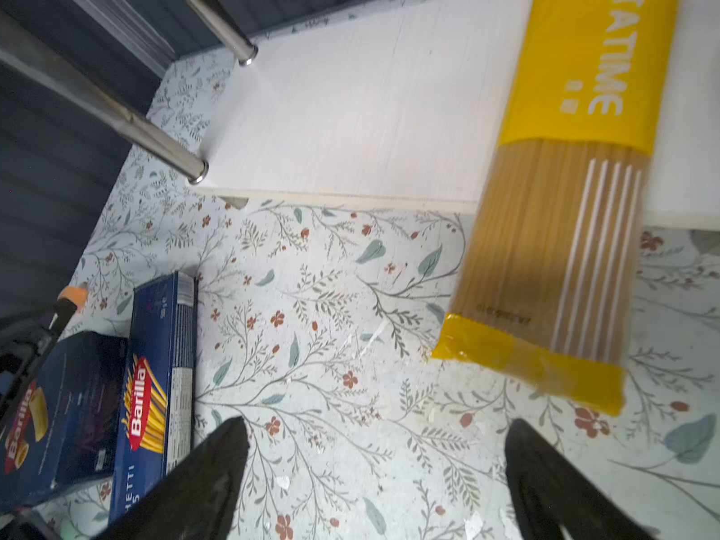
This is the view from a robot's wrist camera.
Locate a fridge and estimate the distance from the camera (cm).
fridge not visible
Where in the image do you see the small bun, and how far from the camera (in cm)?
no small bun in this image
